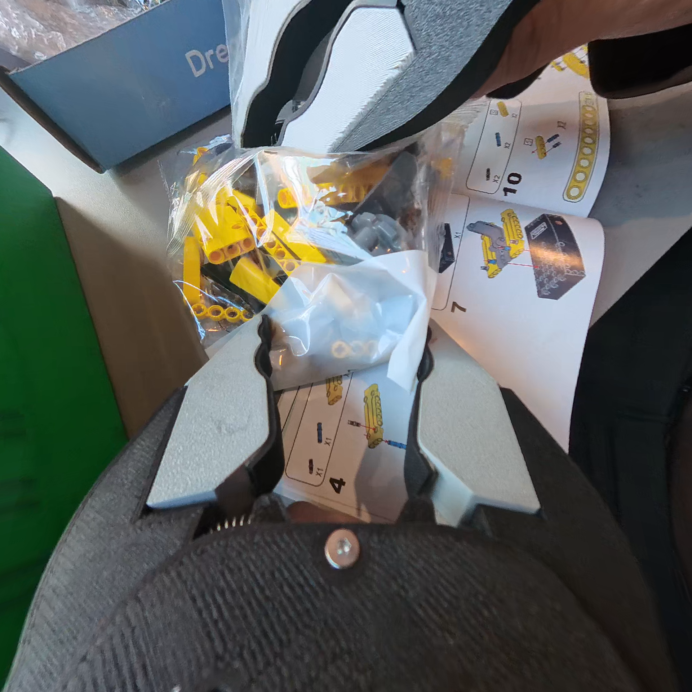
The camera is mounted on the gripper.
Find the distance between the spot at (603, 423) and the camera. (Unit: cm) 24.3 centimetres
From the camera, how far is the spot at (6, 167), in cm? 15.9 centimetres
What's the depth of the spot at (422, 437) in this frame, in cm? 7.4 centimetres
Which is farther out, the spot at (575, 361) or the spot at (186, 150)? The spot at (186, 150)
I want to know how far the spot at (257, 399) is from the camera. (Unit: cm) 8.5 centimetres
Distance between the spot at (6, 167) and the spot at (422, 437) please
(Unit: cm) 25.3 centimetres
